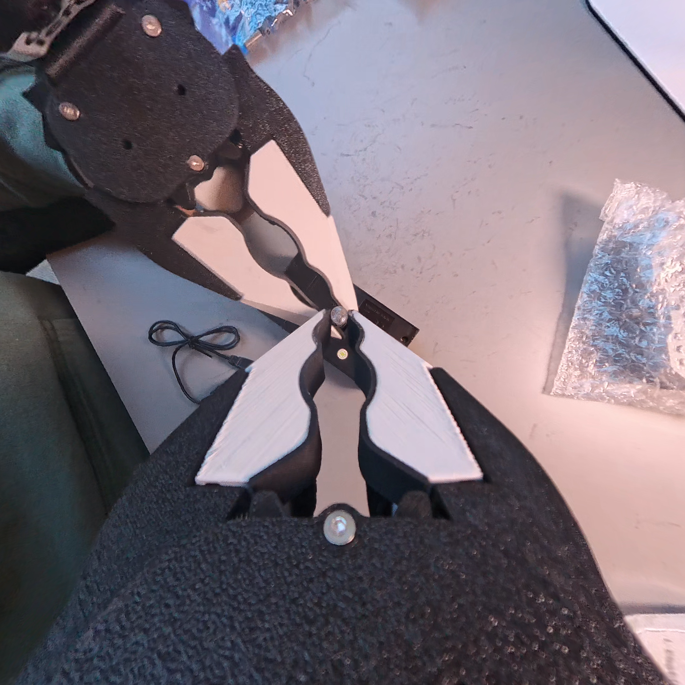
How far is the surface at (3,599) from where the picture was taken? 136 mm.
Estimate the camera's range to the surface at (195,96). 115 mm.
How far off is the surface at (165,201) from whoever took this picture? 131 mm.
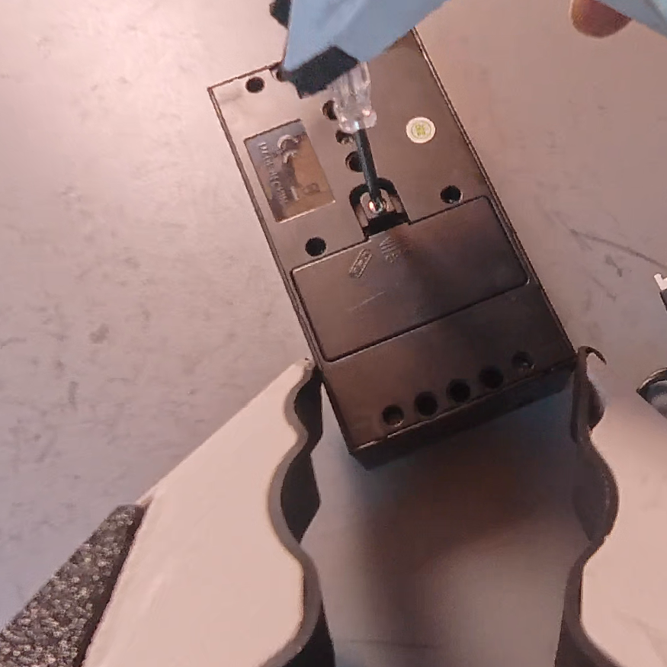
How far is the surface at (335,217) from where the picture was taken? 158 mm.
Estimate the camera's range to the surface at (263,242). 188 mm.
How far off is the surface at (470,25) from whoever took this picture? 202 mm.
